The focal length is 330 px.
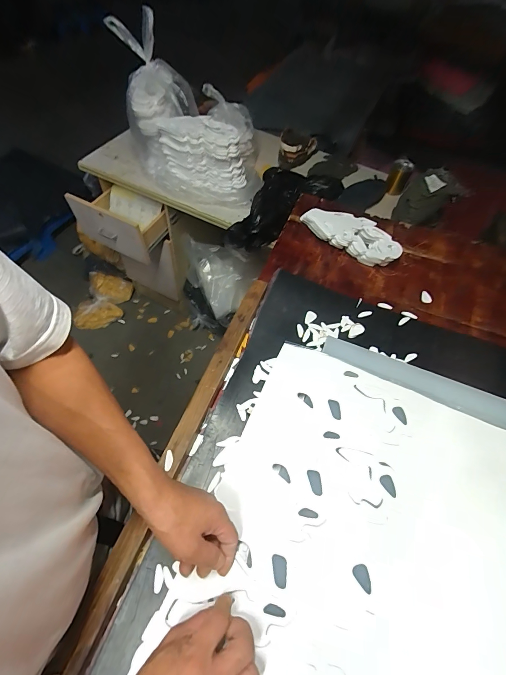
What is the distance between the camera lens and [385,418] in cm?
52.9

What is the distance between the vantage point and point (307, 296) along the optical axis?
69.5 cm

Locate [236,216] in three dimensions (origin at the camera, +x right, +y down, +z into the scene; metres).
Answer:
(-0.054, -0.386, 1.046)

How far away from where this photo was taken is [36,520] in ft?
0.916

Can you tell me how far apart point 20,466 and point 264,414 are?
34.9cm

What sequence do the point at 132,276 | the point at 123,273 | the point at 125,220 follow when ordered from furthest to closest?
the point at 123,273, the point at 132,276, the point at 125,220

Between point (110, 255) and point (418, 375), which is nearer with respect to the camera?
point (418, 375)

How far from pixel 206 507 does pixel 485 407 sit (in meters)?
0.482

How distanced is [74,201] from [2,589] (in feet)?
3.710

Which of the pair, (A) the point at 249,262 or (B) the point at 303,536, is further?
(A) the point at 249,262

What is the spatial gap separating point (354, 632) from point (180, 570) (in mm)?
219

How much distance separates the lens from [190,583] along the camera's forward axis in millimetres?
415

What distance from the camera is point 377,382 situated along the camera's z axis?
1.851 feet

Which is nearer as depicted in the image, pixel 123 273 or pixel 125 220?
pixel 125 220

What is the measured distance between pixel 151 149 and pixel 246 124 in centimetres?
32.3

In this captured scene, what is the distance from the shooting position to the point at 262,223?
1.007 meters

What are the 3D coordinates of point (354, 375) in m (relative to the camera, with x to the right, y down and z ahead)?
(0.177, 0.066, 0.568)

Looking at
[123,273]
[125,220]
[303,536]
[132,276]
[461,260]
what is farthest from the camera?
[123,273]

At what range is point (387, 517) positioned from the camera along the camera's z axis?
0.447 meters

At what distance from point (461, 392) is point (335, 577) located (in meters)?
0.360

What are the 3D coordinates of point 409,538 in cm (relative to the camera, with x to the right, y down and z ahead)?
(21.0, 26.8, 43.5)

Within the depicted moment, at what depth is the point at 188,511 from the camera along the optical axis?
1.225 ft

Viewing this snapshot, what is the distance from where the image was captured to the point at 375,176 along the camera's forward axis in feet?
3.841
